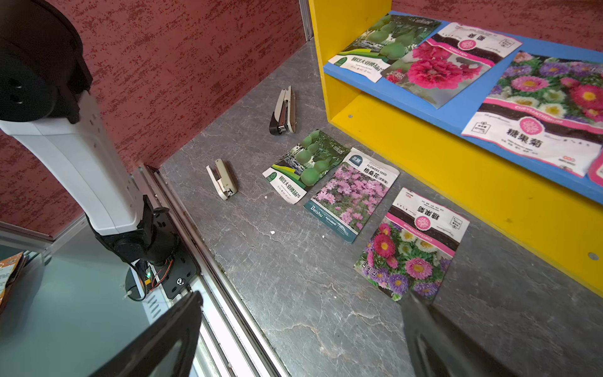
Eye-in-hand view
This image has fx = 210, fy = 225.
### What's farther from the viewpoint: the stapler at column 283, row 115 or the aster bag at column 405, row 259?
It's the stapler.

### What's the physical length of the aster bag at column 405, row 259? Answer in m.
Somewhere around 0.168 m.

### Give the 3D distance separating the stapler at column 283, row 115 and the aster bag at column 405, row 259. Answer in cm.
About 40.6 cm, straight-line.

